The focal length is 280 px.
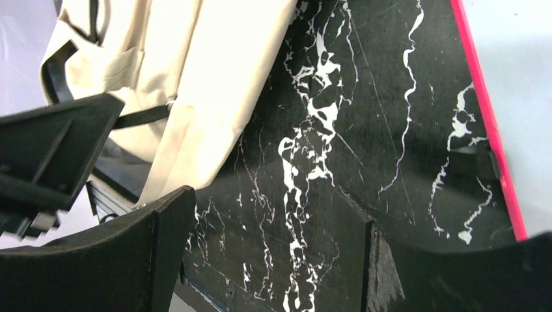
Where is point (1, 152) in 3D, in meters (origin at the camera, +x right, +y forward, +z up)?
(-0.162, 0.165, 0.004)

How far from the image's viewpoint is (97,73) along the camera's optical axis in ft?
0.671

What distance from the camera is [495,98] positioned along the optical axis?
128mm

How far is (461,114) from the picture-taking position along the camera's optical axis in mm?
163

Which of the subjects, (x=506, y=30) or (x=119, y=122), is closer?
(x=506, y=30)

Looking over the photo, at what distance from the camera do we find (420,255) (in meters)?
0.061

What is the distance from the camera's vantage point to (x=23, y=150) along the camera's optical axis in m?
0.171

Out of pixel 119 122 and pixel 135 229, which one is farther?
pixel 119 122

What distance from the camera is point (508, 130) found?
12.5 cm

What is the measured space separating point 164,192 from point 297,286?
0.167 meters

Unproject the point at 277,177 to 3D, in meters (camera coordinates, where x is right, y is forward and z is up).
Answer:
(0.001, 0.272, -0.017)

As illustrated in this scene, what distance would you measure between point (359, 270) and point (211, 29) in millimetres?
165

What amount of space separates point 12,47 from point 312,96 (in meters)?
0.654

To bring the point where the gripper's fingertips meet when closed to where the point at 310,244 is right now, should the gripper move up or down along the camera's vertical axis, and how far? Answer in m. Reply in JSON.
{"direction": "down", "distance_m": 0.064}

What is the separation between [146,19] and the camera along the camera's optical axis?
0.190 metres

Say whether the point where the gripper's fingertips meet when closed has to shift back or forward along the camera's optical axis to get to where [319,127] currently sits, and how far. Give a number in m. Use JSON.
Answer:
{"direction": "forward", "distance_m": 0.078}

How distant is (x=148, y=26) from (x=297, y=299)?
0.286 m

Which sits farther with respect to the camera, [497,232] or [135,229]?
[497,232]

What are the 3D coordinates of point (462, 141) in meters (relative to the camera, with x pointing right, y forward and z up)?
(0.110, 0.166, 0.010)

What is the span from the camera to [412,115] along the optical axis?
18.0 cm

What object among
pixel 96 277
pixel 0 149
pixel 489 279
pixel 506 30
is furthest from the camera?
pixel 0 149

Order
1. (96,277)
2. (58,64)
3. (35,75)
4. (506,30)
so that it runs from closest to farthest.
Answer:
(96,277), (506,30), (58,64), (35,75)

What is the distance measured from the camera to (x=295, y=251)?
28.4cm

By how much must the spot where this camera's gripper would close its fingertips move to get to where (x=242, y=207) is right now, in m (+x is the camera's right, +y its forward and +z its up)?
(-0.031, 0.172, -0.038)

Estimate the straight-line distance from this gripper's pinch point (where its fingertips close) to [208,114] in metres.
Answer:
0.091

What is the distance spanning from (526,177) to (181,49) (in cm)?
20.4

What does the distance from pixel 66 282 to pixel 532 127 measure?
16.2 cm
